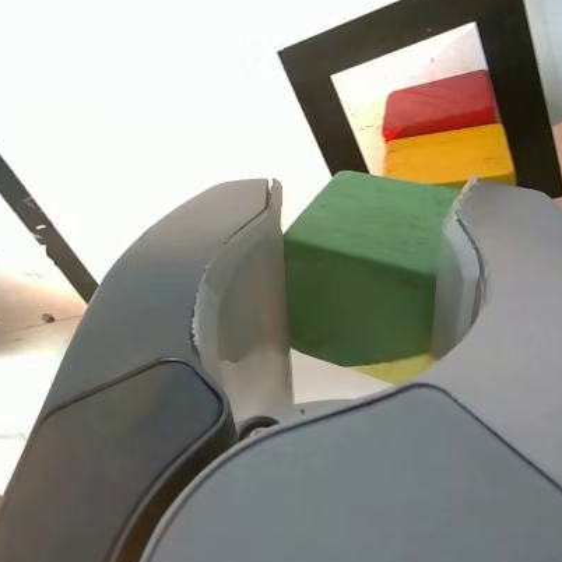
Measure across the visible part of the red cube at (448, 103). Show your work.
Physical size ≈ 3.9 cm
Edge pixels: (385, 116), (492, 95)
Size in pixels = sqrt((492 - 385)^2 + (116 - 95)^2) = 109 px
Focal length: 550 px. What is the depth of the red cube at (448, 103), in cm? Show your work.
Depth = focal length * physical size / size in pixels = 550 * 3.9 / 109 = 19.7 cm
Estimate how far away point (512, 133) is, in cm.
23.4
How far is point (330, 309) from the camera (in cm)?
12.1
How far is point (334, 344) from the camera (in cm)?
12.4
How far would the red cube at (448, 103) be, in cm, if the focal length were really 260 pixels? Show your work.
Depth = focal length * physical size / size in pixels = 260 * 3.9 / 109 = 9.3 cm
